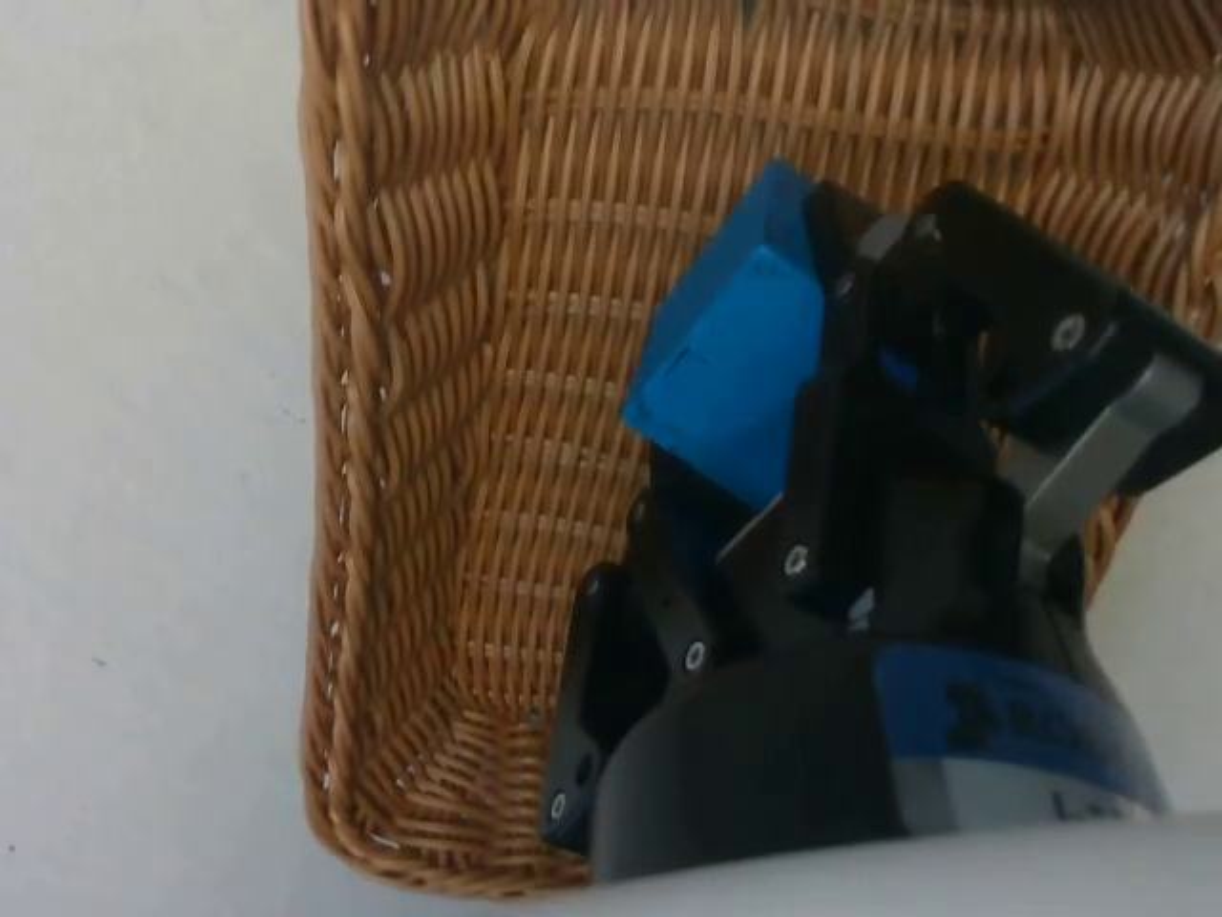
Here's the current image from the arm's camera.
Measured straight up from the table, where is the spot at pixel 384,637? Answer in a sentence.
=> Its height is 48 mm.
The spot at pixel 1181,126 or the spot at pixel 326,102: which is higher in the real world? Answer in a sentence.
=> It's the spot at pixel 326,102.
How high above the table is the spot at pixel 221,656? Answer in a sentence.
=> It's 0 mm up.
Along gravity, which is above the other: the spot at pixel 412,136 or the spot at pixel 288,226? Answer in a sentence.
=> The spot at pixel 412,136 is higher.
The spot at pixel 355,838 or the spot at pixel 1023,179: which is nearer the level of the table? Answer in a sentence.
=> The spot at pixel 1023,179 is lower.
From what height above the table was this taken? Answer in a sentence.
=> It's 287 mm up.
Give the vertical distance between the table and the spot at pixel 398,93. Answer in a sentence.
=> It's 48 mm up.
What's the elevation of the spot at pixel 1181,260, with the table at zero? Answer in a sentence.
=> Its height is 54 mm.
